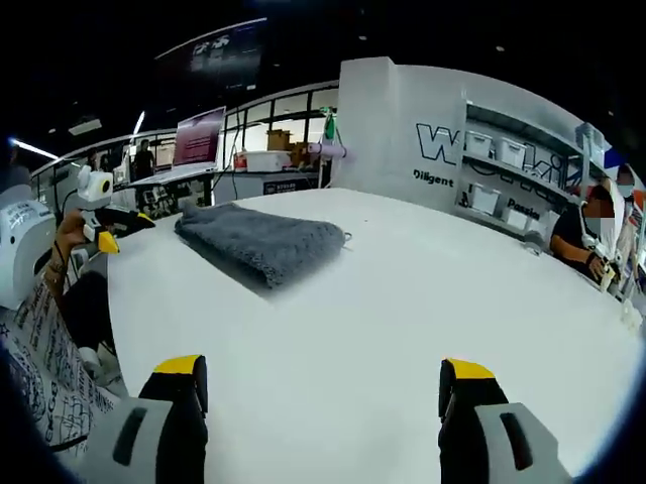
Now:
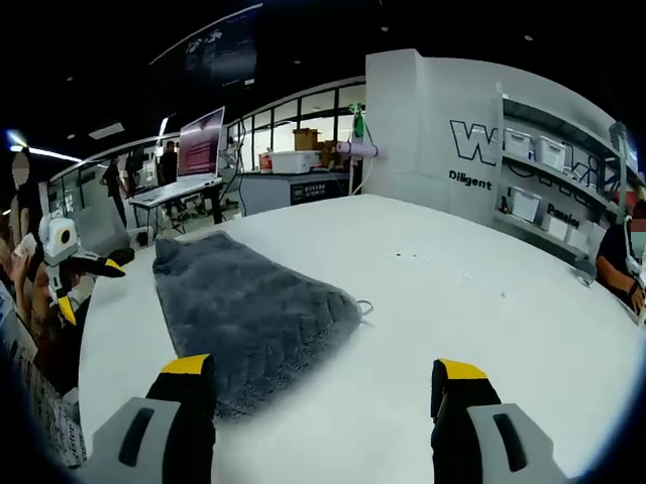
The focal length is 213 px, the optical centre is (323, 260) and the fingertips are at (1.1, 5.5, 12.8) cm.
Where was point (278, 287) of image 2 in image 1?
[289, 224]
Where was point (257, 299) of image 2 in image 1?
[278, 229]
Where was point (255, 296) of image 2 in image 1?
[276, 228]
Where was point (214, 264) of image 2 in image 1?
[237, 216]
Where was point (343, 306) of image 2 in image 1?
[335, 229]
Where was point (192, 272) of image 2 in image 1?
[220, 220]
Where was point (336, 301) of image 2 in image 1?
[331, 227]
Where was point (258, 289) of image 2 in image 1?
[276, 226]
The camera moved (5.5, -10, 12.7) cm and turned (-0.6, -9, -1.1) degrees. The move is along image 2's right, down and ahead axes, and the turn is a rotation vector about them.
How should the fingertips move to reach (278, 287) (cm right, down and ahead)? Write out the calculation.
Match in image 1: (289, 224)
Lens distortion: small
Corrected for the turn = (289, 224) rotated by (0.6, 9, 1.1) degrees = (323, 222)
Parallax in y = 222 − 287 = -65 px
Pixels from centre = 222 − 260 = -38 px
Depth = (focal length × move down − pixels from centre × move ahead) ÷ parallax = (213 × (-10) − (-38) × 12.7) ÷ (-65) = (-2130 − (-482.6)) ÷ (-65) = -1647.4 ÷ (-65) = 25.3 cm
Right of the camera ≈ -5.6 cm
Down from the camera ≈ 3.4 cm
From the fingertips = (right, down, depth) − fingertips = (-5.6, 3.4, 25.3) − (1.1, 5.5, 12.8) = (-6.7, -2.1, 12.5) cm
Between the fingers? no
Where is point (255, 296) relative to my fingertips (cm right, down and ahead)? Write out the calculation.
Match in image 1: (276, 228)
Lens distortion: small
Corrected for the turn = (276, 228) rotated by (0.6, 9, 1.1) degrees = (311, 226)
Parallax in y = 226 − 296 = -70 px
Pixels from centre = 226 − 260 = -34 px
Depth = (focal length × move down − pixels from centre × move ahead) ÷ parallax = (213 × (-10) − (-34) × 12.7) ÷ (-70) = (-2130 − (-431.8)) ÷ (-70) = -1698.2 ÷ (-70) = 24.3 cm
Right of the camera ≈ -8.1 cm
Down from the camera ≈ 4.4 cm
From the fingertips = (right, down, depth) − fingertips = (-8.1, 4.4, 24.3) − (1.1, 5.5, 12.8) = (-9.2, -1.1, 11.5) cm
Between the fingers? no
